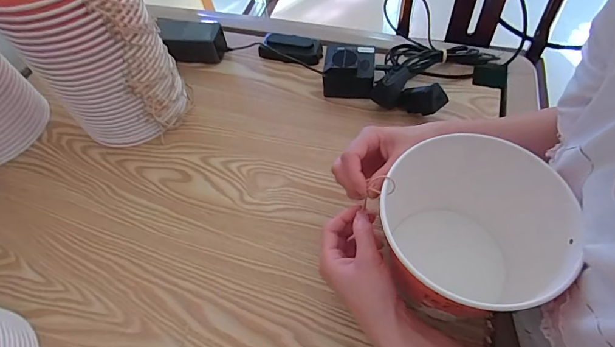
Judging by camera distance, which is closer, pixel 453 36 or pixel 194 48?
pixel 194 48

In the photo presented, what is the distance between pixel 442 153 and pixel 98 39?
416 mm

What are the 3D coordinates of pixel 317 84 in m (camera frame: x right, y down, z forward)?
(0.016, -0.145, 0.602)

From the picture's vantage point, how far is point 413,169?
423 mm

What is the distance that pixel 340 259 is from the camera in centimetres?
35.4

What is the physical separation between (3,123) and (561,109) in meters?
0.723

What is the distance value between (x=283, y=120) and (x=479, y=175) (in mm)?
290

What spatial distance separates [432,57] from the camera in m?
0.585

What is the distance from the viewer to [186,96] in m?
0.589

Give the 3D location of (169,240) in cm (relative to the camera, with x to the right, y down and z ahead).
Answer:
(-17.6, 8.5, 46.8)

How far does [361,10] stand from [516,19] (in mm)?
1127

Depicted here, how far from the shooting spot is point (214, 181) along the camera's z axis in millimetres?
515

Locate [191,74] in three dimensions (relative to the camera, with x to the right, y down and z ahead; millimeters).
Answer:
(-201, -170, 636)

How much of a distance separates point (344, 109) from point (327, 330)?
0.322 metres

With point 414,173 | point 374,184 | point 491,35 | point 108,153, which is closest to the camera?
point 374,184

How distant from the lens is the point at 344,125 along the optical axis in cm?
55.4

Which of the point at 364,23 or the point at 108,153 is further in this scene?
the point at 364,23

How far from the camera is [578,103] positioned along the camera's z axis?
34.3 cm

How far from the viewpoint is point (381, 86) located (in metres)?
0.517

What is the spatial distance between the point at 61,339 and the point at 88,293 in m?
0.053

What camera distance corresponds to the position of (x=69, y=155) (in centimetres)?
55.5

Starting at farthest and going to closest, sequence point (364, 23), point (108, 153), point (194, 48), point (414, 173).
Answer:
point (364, 23) > point (194, 48) > point (108, 153) > point (414, 173)
